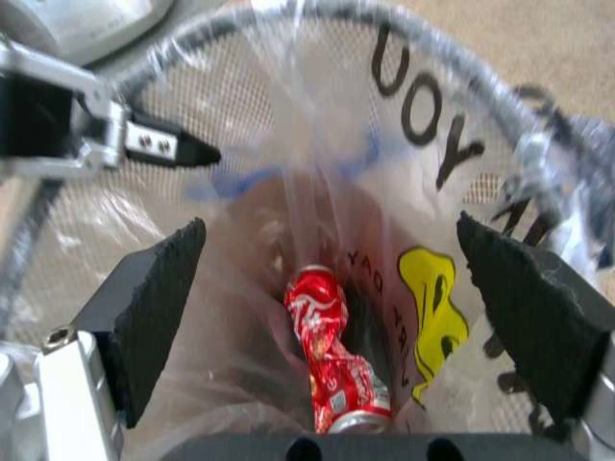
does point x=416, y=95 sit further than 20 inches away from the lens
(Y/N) N
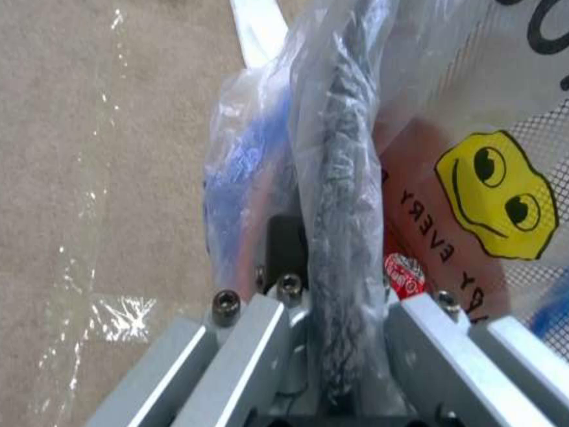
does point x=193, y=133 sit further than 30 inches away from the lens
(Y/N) N
